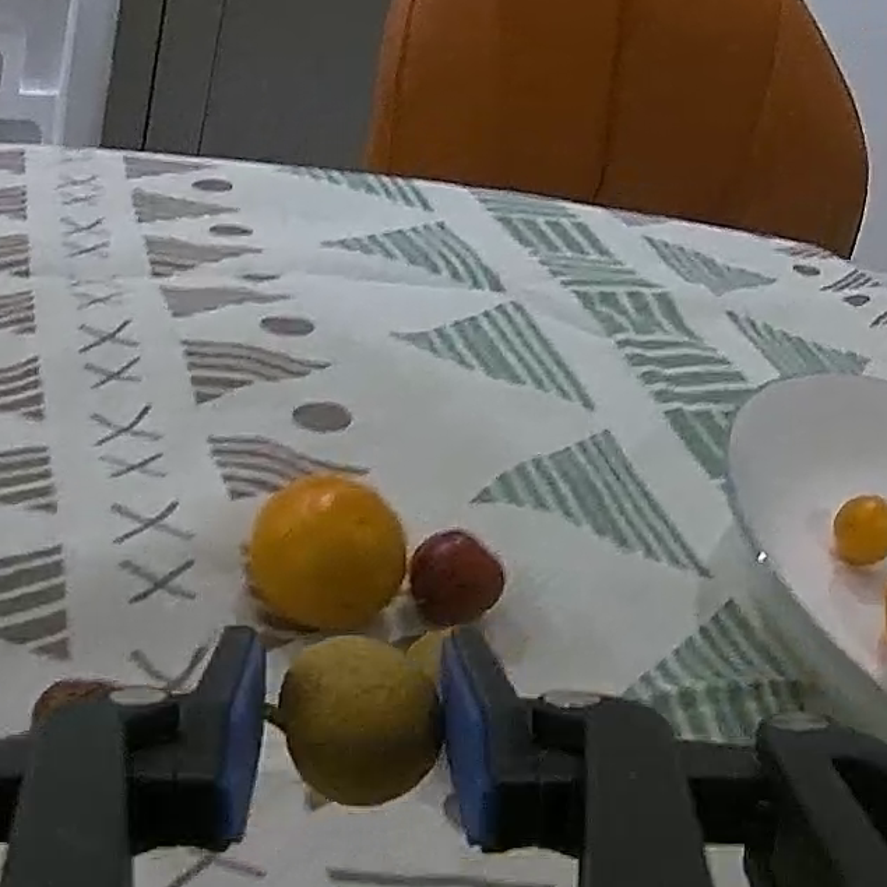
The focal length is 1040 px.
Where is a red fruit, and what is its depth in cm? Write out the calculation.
Location: (458, 578)
Opposite edges: (418, 546), (485, 614)
Span in the image = sqrt((485 - 418)**2 + (614 - 546)**2) = 95 px
Real span ~ 2.5 cm
Depth = focal length * real span / span in the image = 1040 * 2.5 / 95 = 27.4 cm
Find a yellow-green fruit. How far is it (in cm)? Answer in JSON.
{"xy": [361, 721], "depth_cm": 13.3}
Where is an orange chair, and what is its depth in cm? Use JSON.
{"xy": [616, 62], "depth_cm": 81.3}
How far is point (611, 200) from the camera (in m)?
0.86
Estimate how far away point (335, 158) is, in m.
1.80
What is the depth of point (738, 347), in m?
0.45
